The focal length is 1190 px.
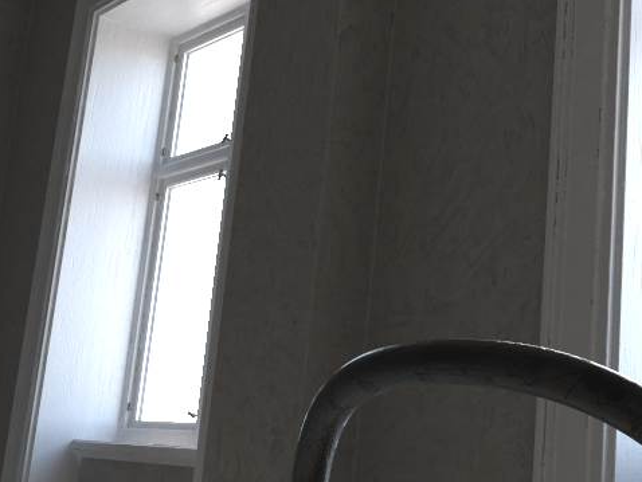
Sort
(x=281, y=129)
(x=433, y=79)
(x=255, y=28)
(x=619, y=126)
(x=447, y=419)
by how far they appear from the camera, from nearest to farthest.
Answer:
(x=619, y=126), (x=447, y=419), (x=433, y=79), (x=281, y=129), (x=255, y=28)

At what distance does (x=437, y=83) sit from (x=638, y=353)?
40.6 inches

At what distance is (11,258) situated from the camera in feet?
18.6

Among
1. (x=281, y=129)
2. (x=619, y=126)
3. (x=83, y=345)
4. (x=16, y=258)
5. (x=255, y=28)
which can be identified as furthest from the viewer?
(x=16, y=258)

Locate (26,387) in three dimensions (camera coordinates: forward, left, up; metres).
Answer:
(5.13, 1.24, -0.61)

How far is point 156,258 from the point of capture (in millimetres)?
5341

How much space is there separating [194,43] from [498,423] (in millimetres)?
3097

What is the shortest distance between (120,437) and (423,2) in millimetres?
2636

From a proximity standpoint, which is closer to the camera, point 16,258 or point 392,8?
point 392,8

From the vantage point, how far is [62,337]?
5.13 m

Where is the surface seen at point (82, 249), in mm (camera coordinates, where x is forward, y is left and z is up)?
(5223, 1030, -32)

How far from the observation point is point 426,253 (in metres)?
3.19

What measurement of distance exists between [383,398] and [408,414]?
12 centimetres

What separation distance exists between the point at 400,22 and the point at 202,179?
1.91 metres

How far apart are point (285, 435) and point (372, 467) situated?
0.25m

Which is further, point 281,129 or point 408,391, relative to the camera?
point 281,129

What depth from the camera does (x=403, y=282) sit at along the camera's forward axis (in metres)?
3.24

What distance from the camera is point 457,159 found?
316 centimetres

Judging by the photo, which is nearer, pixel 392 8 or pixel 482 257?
pixel 482 257

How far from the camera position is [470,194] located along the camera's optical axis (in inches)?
121

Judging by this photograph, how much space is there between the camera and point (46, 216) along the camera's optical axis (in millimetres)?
5328

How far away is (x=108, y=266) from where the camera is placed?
17.3ft

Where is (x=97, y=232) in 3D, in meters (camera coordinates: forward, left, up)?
(5.27, 0.98, 0.04)
